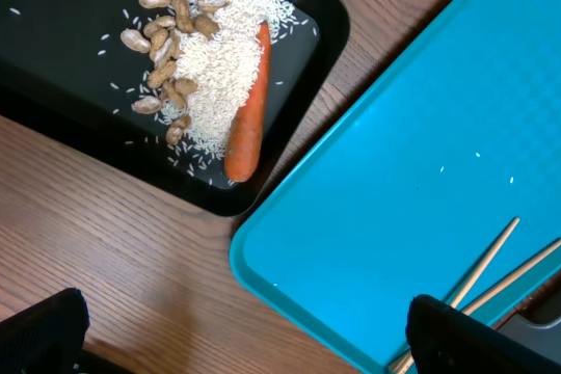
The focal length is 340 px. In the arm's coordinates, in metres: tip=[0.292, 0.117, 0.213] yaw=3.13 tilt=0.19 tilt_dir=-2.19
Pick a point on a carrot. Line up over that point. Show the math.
Carrot: pixel (243, 144)
Where the gripper would land: (221, 154)
Offset right in the picture ≈ 0.018 m
Offset up in the picture ≈ 0.012 m
Picture right, in the arm's axes = (cos(yaw), sin(yaw)) = (cos(3.13), sin(3.13)) = (-1.000, 0.012)
Picture up, in the arm's axes = (-sin(yaw), cos(yaw)) = (-0.012, -1.000)
Move = offset right · picture right + offset up · picture up = 0.018 · (-1.000, 0.012) + 0.012 · (-0.012, -1.000) = (-0.018, -0.012) m
Goal = tip + move = (0.292, 0.117) + (-0.018, -0.012) = (0.274, 0.105) m
Distance to move = √((-0.018)² + (-0.012)²) = 0.022 m
Lined up already (within 0.02 m)? 0.022 ≥ 0.02, so no
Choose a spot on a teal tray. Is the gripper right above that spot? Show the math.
Teal tray: pixel (447, 157)
Where the gripper would land: (221, 154)
Offset right in the picture ≈ 0.217 m
Offset up in the picture ≈ -0.004 m
Picture right, in the arm's axes = (cos(yaw), sin(yaw)) = (cos(3.13), sin(3.13)) = (-1.000, 0.012)
Picture up, in the arm's axes = (-sin(yaw), cos(yaw)) = (-0.012, -1.000)
Move = offset right · picture right + offset up · picture up = 0.217 · (-1.000, 0.012) + (-0.004) · (-0.012, -1.000) = (-0.217, 0.007) m
Goal = tip + move = (0.292, 0.117) + (-0.217, 0.007) = (0.075, 0.124) m
Distance to move = √((-0.217)² + 0.007²) = 0.217 m
Lined up (within 0.02 m)? 0.217 ≥ 0.02, so no
